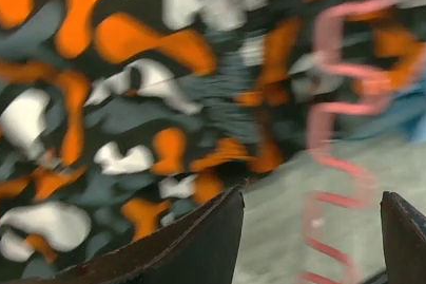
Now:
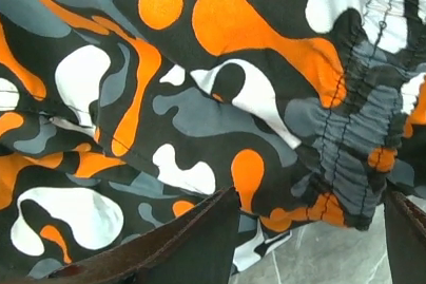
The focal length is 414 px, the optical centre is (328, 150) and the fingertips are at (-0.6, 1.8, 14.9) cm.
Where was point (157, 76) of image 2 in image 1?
[84, 99]
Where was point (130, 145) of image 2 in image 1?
[75, 157]
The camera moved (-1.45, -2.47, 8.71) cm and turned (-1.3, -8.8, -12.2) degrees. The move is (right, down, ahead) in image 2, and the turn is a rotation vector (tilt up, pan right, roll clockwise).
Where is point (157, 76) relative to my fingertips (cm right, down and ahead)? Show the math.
In image 1: (84, 99)
Lens distortion: too large to triangulate
Estimated depth: about 18.2 cm
Right of the camera = (x - centre x) * depth / focal length = (157 - 328) * 18.2 / 414 = -7.5 cm
Down from the camera = (y - centre y) * depth / focal length = (76 - 150) * 18.2 / 414 = -3.3 cm
From the fingertips = (right, down, depth) - fingertips = (-7.5, -3.3, 18.2) - (-0.6, 1.8, 14.9) = (-6.9, -5.1, 3.3) cm
Between the fingers? no
